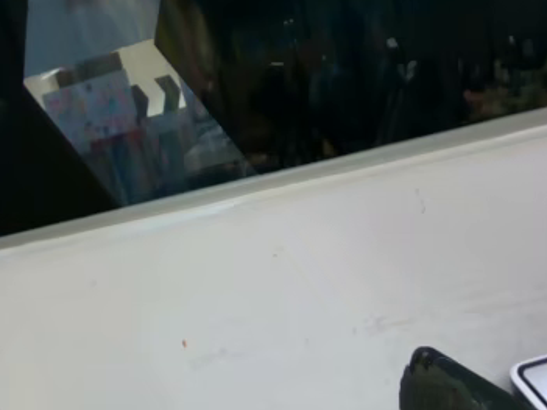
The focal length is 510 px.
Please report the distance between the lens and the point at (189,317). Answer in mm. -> 739 mm
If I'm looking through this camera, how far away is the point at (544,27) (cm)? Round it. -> 69 cm
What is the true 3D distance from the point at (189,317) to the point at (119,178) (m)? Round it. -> 0.23 m
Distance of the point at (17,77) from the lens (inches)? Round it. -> 27 in
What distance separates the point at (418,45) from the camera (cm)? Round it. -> 69 cm
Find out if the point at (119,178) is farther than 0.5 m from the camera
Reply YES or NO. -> YES
